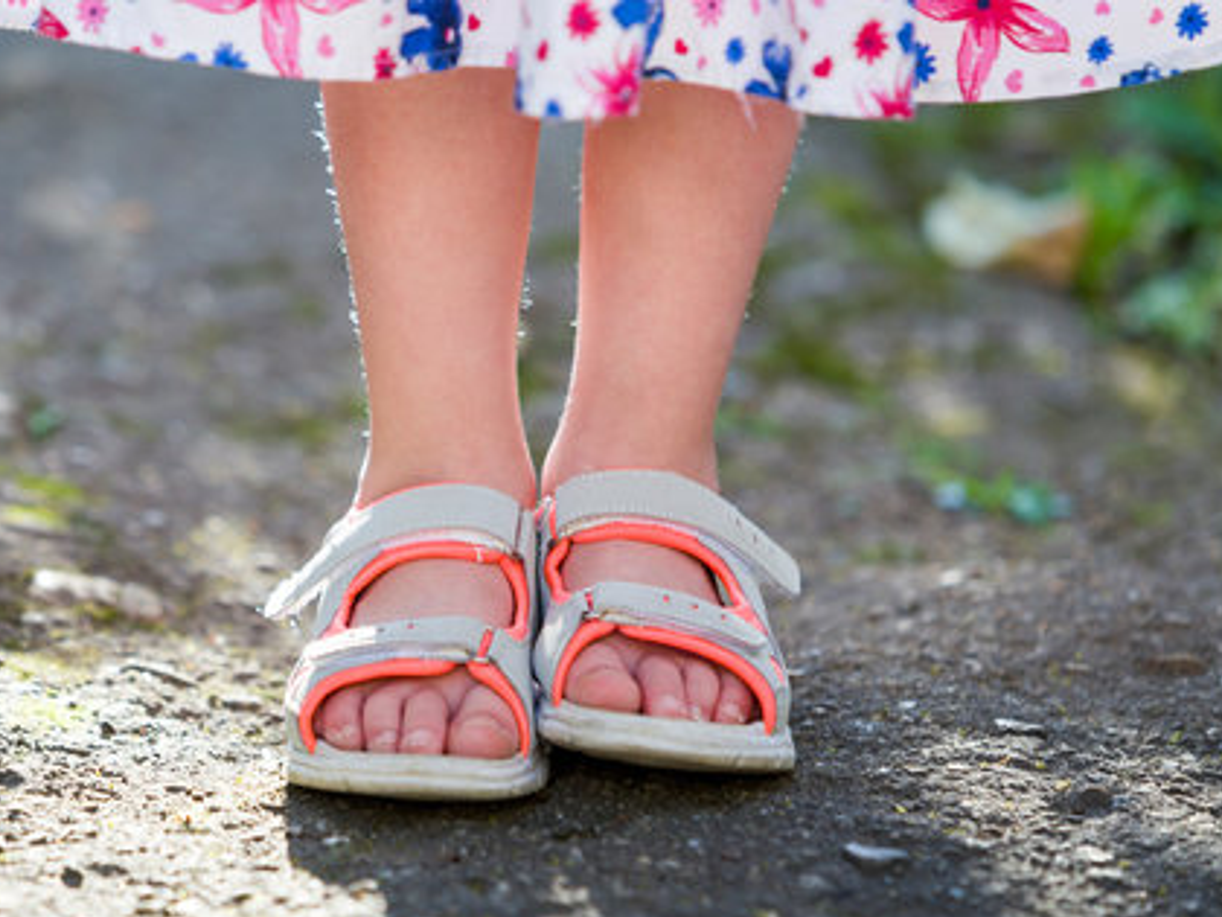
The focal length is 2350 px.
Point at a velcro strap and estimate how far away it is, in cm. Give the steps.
Pixel: (408, 528)
Endpoints: (269, 595), (513, 502)
Span in the image = √((513 − 269)² + (595 − 502)²) = 261 px
Physical span ≈ 7.3 cm
Depth = focal length × physical span / span in the image = 2350 × 7.3 / 261 = 65.7 cm
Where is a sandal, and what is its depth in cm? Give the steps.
Pixel: (414, 641)
Endpoints: (394, 796), (434, 484)
Span in the image = √((434 − 394)² + (796 − 484)²) = 315 px
Physical span ≈ 8.5 cm
Depth = focal length × physical span / span in the image = 2350 × 8.5 / 315 = 63.4 cm
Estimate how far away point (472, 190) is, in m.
0.647
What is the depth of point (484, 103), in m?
0.642
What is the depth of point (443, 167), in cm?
64.4
